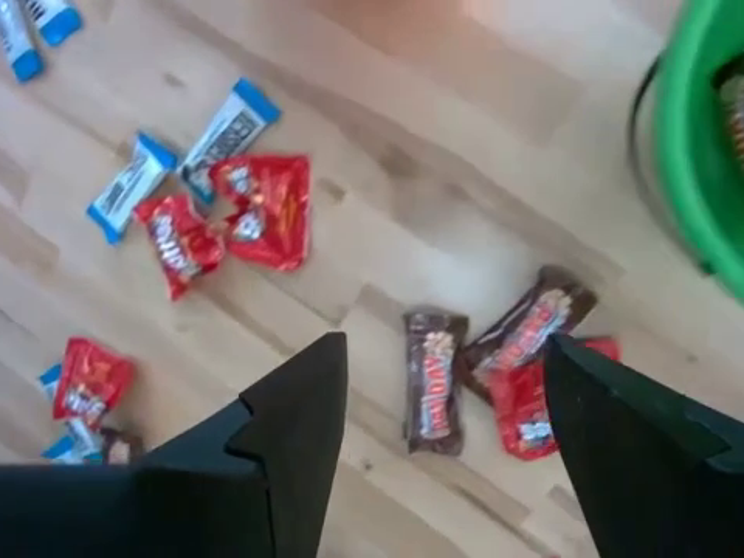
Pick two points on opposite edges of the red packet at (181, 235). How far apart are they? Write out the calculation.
True size ≈ 6.2 cm
Edge pixels: (164, 196), (199, 274)
Size in the image = √((199 − 164)² + (274 − 196)²) = 85 px
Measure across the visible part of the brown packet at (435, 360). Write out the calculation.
True size ≈ 9.8 cm
Edge pixels: (435, 309), (435, 451)
Size in the image = 451 − 309 = 142 px
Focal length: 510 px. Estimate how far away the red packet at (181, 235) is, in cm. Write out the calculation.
Distance = focal length × true size ÷ size in the image = 510 × 6.2 ÷ 85 = 37.2 cm
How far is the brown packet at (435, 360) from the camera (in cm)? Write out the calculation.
Distance = focal length × true size ÷ size in the image = 510 × 9.8 ÷ 142 = 35.2 cm
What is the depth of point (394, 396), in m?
0.359
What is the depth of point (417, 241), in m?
0.335
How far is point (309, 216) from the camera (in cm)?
35.1
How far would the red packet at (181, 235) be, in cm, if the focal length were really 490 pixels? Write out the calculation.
Distance = focal length × true size ÷ size in the image = 490 × 6.2 ÷ 85 = 35.7 cm
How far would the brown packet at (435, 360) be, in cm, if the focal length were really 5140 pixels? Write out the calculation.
Distance = focal length × true size ÷ size in the image = 5140 × 9.8 ÷ 142 = 354.7 cm
